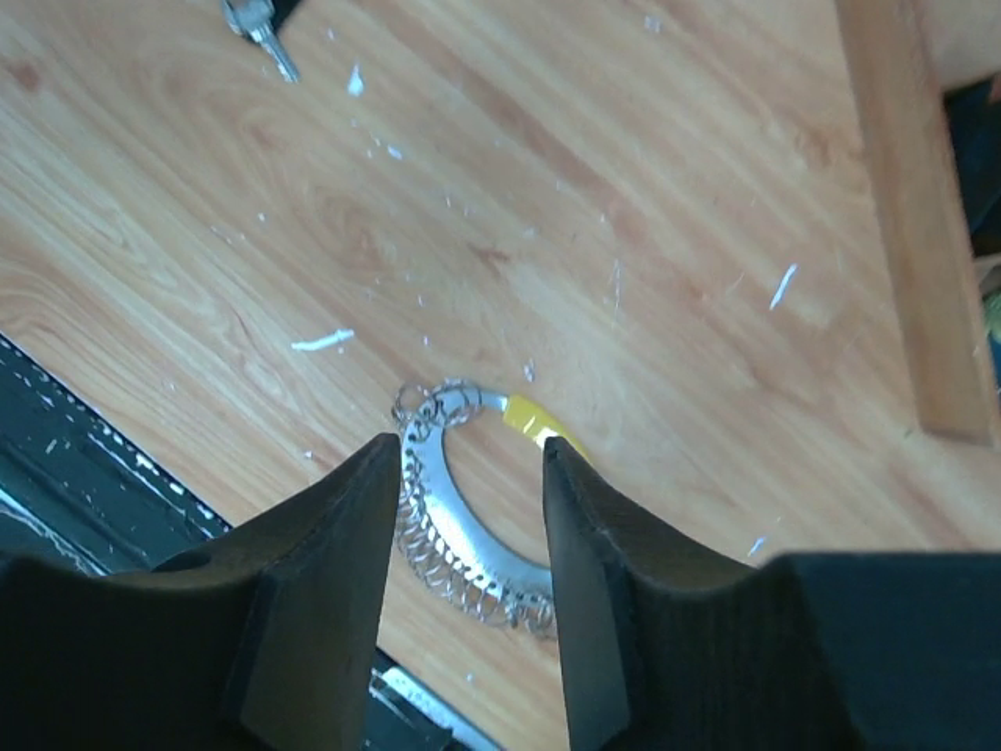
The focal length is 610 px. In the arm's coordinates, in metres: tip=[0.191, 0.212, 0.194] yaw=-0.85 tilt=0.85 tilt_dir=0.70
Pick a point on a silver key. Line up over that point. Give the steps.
Silver key: at (255, 24)
Going straight down, the gripper lands at: (476, 403)
Gap right in the image ≈ -0.113 m
Gap up in the image ≈ 0.198 m
Image right, in the arm's axes = (cos(yaw), sin(yaw)) = (cos(-0.85), sin(-0.85)) = (0.660, -0.751)
Image up, in the arm's axes = (-sin(yaw), cos(yaw)) = (0.751, 0.660)
Move = gap right · image right + gap up · image up = -0.113 · (0.660, -0.751) + 0.198 · (0.751, 0.660) = (0.074, 0.216) m
New position = tip + move = (0.191, 0.212) + (0.074, 0.216) = (0.265, 0.428) m
Distance to move = √(0.074² + 0.216²) = 0.228 m
Lined up before moving (within 0.02 m)? 0.228 ≥ 0.02, so no
